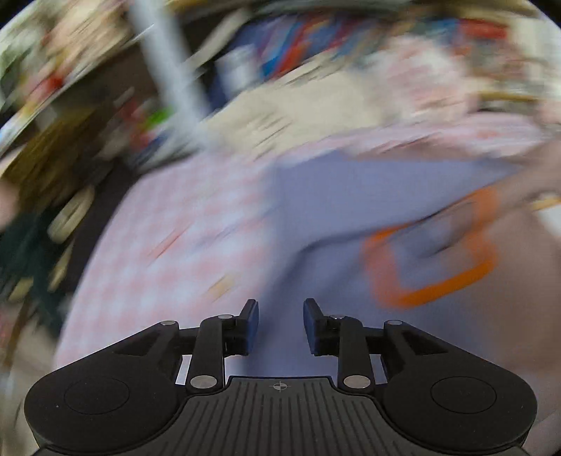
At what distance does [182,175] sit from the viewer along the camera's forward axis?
463 millimetres

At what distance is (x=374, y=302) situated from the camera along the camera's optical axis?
207mm

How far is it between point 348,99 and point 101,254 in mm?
510

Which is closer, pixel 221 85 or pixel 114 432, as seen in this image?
pixel 114 432

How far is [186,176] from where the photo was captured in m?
0.455

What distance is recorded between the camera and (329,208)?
295 mm

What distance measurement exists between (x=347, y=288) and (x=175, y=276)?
195mm

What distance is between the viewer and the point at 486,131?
0.368 meters

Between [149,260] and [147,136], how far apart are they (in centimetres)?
34.9

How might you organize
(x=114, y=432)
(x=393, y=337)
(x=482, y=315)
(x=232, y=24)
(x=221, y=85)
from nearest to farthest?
(x=114, y=432) → (x=393, y=337) → (x=482, y=315) → (x=232, y=24) → (x=221, y=85)

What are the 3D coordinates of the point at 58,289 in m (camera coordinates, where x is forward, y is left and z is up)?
(0.329, 0.388, -0.081)

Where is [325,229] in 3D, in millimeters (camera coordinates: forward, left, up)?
(274, -46, 14)

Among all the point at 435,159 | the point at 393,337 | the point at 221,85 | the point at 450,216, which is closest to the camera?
the point at 393,337

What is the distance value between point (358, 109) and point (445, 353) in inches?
17.87

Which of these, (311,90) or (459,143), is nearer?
(459,143)

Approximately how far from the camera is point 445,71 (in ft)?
1.043

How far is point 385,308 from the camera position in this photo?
202 millimetres

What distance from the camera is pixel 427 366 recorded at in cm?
6.0

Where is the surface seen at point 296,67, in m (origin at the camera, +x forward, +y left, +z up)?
(0.448, -0.031, 0.357)

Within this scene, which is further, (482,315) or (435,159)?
(435,159)

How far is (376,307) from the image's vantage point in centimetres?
20.5

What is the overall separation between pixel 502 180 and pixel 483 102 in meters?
0.339

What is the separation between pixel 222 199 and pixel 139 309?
194 mm
